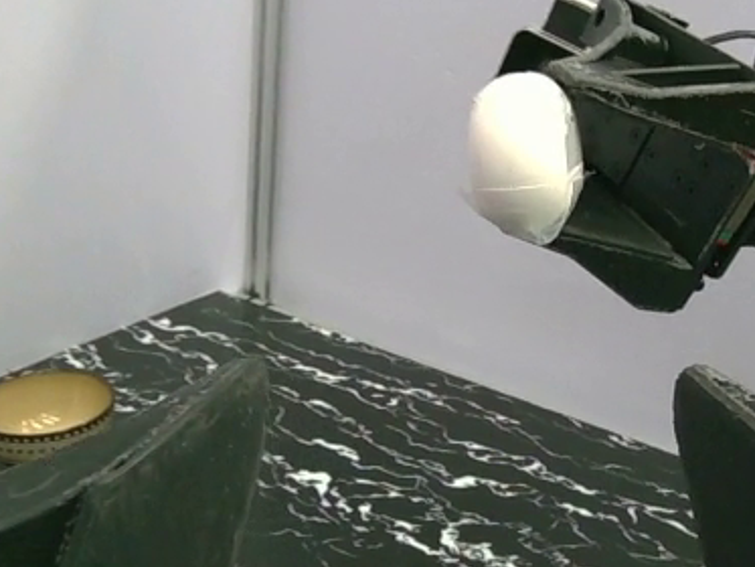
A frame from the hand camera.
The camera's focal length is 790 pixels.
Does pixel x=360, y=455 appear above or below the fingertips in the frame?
Below.
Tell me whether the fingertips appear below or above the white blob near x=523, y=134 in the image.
Below.
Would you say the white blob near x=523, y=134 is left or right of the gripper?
Right.
